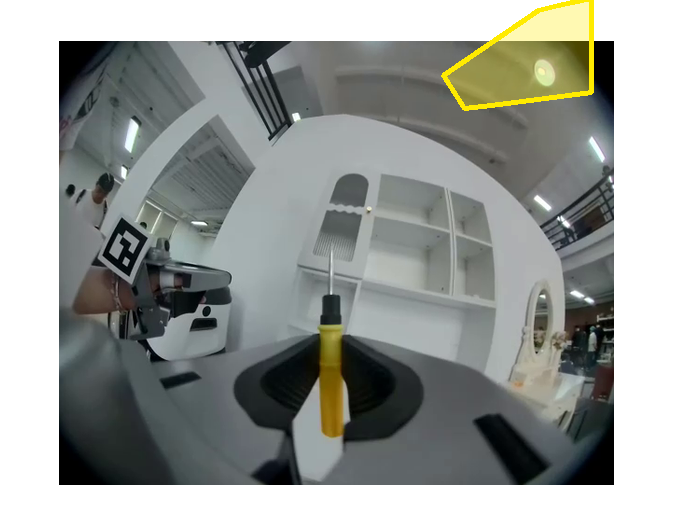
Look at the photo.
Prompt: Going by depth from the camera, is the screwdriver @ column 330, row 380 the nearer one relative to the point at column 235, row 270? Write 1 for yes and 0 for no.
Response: 1

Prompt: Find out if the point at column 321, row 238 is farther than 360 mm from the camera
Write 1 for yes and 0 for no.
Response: 1

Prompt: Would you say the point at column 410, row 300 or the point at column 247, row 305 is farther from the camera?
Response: point at column 247, row 305

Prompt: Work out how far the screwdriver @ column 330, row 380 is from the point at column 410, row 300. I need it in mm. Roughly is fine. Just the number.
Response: 789

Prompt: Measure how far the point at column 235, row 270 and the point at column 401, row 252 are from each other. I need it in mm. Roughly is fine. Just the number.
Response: 1217

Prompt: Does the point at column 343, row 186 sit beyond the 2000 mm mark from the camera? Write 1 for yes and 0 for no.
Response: 0

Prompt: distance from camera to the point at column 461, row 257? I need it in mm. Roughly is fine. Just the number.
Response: 721

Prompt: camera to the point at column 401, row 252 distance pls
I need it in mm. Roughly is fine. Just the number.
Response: 827

